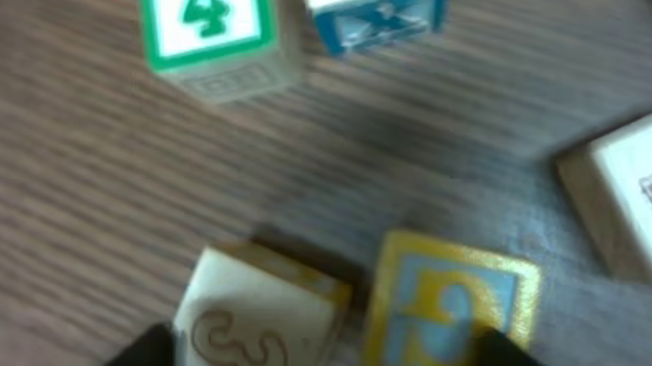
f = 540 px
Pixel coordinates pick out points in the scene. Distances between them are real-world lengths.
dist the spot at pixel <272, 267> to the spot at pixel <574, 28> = 9.4 cm
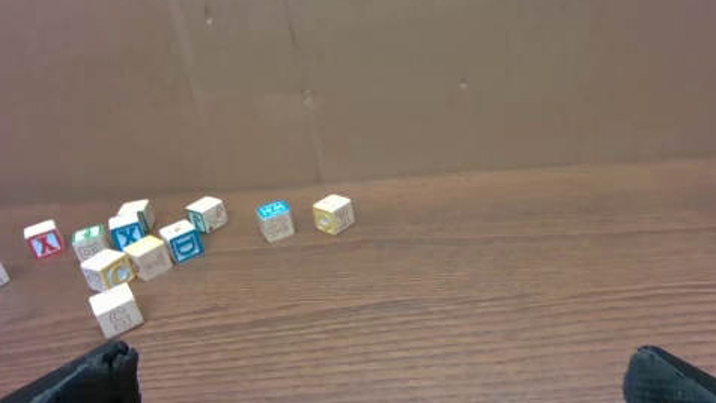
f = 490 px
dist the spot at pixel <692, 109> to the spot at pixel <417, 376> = 46.6 cm
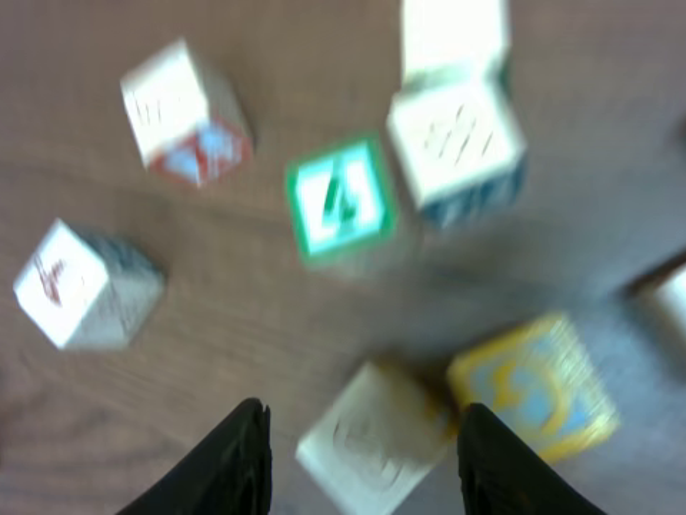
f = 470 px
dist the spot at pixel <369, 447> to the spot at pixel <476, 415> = 4.2 cm
